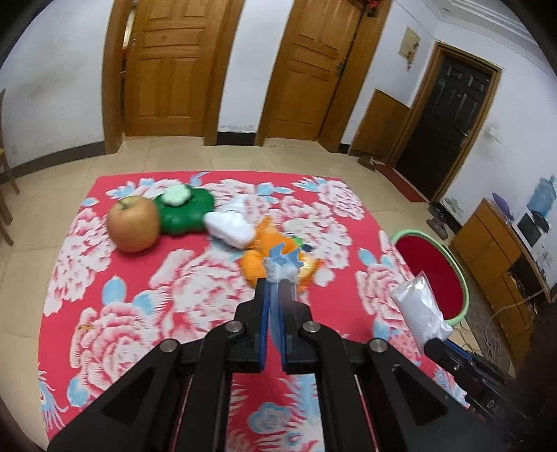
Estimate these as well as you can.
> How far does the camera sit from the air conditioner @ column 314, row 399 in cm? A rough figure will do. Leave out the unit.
Not in the image.
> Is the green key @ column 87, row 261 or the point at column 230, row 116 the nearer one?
Green key not found.
